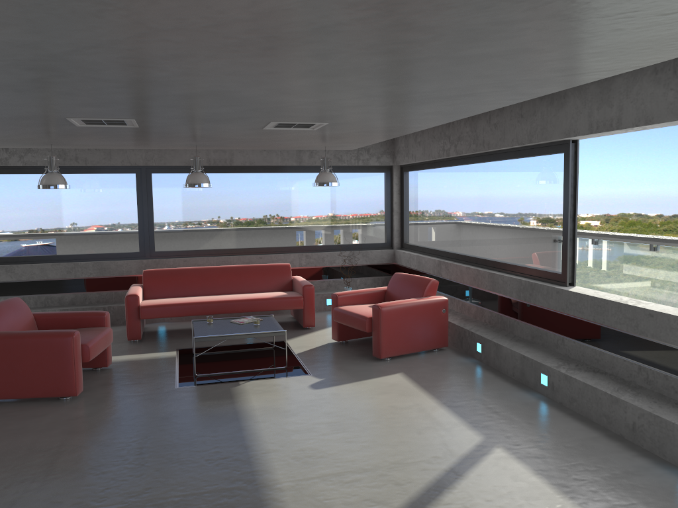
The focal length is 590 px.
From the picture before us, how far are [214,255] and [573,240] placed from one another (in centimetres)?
583

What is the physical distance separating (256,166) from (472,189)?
12.2 ft

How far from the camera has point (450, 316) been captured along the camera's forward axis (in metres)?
7.88

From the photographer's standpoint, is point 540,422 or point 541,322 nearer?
point 540,422

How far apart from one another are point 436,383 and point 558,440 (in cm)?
160

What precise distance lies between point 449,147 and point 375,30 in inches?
231

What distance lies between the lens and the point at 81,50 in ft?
9.24

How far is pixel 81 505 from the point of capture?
3.72 m

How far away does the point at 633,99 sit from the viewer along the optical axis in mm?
4889

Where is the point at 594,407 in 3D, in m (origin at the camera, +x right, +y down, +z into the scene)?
(2.15, 1.29, 4.94)

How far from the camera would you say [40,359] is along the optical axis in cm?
559

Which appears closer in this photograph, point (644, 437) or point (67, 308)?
point (644, 437)

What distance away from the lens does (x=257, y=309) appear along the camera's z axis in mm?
8236

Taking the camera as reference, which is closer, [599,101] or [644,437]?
[644,437]

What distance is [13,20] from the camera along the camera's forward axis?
233 cm

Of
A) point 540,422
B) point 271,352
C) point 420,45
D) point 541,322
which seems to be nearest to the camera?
point 420,45

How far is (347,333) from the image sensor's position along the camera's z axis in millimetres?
7718

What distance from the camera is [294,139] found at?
7256 mm

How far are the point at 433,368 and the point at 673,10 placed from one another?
4796mm

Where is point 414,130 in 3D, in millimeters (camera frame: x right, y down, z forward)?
(832, -1367, 6501)

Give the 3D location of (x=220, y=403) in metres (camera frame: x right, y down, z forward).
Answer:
(-1.11, 1.41, 5.52)

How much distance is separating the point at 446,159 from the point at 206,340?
174 inches

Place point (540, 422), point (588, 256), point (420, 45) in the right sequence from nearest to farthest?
point (420, 45), point (540, 422), point (588, 256)
